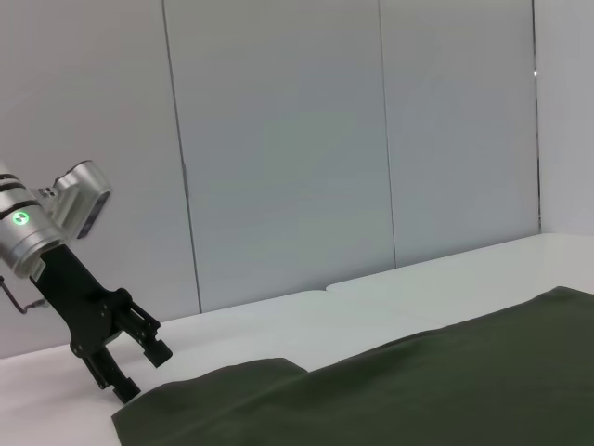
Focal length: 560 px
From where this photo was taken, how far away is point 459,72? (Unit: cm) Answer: 109.0 cm.
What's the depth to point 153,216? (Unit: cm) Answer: 81.9 cm.
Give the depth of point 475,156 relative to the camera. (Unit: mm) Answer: 1129 mm.
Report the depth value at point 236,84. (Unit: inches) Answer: 34.2 in.
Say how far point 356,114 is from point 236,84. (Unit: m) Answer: 0.229 m.
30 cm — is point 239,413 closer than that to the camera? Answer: No.
